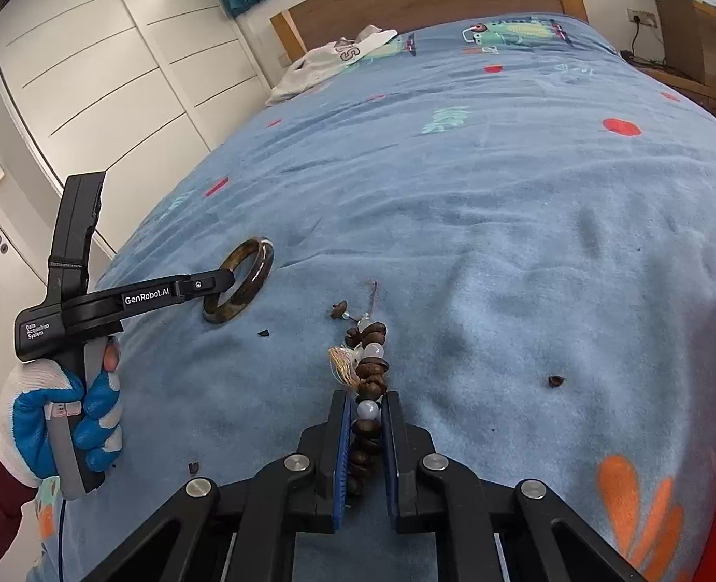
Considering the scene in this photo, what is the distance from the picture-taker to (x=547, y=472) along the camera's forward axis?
0.261 feet

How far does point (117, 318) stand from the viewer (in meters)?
0.141

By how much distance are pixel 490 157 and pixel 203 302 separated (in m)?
0.254

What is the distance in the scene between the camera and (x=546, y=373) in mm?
104

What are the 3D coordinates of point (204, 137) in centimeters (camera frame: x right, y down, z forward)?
(-75.6, -77.7, 132.4)

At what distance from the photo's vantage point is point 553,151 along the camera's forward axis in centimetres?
20.7

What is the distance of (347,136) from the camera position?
380 mm

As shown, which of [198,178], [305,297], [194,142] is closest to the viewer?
[305,297]

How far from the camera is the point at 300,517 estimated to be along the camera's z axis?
0.191 feet

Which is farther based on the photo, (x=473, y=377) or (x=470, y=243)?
(x=470, y=243)

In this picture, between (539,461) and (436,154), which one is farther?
(436,154)

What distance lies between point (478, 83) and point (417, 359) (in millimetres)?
497

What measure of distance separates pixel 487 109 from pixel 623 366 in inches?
13.33

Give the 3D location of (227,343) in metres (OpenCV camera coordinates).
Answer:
(-0.083, 0.032, 0.189)

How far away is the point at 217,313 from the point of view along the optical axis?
0.209 metres

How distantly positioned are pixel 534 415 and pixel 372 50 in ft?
4.474

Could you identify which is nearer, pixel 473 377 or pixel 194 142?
pixel 473 377

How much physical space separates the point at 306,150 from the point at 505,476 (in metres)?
0.411

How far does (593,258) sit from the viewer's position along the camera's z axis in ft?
0.426

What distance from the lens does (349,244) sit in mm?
204

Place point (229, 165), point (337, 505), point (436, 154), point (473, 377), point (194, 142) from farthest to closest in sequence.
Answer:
point (194, 142), point (229, 165), point (436, 154), point (473, 377), point (337, 505)

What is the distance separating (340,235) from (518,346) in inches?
5.48

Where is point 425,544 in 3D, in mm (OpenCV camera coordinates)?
(21, 81, 77)
